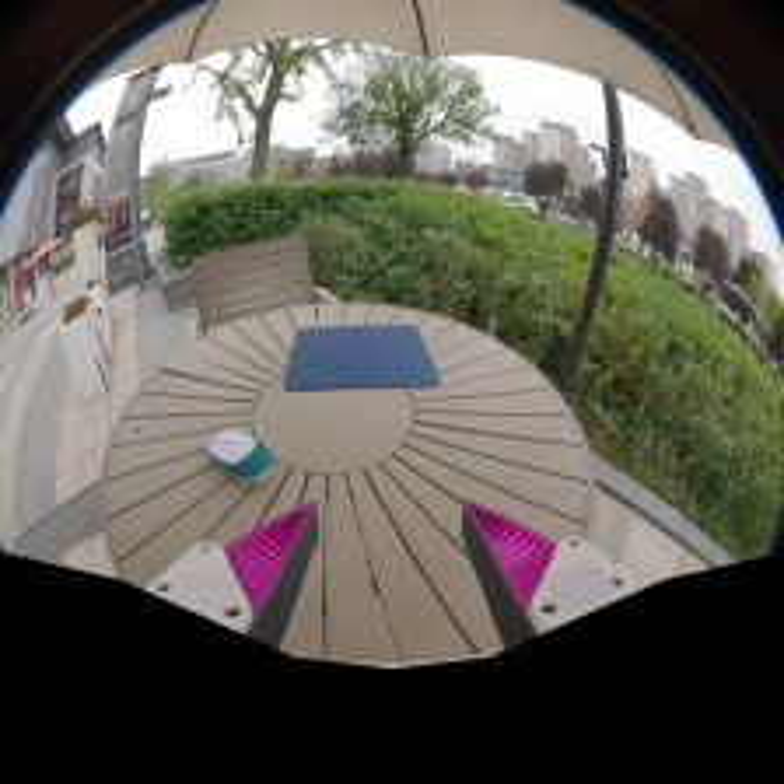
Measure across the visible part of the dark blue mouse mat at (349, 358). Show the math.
Physical size ≈ 24.6 cm
Endpoints: (292, 358), (428, 358)
Size in pixels = 428 - 292 = 136 px
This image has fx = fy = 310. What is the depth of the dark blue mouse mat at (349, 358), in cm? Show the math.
Distance from the camera = focal length × physical size / size in pixels = 310 × 24.6 / 136 = 56.1 cm
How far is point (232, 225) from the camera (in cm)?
255.5
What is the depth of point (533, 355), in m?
1.520
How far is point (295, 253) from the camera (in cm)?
105.9
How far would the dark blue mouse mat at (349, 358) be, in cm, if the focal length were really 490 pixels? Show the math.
Distance from the camera = focal length × physical size / size in pixels = 490 × 24.6 / 136 = 88.6 cm
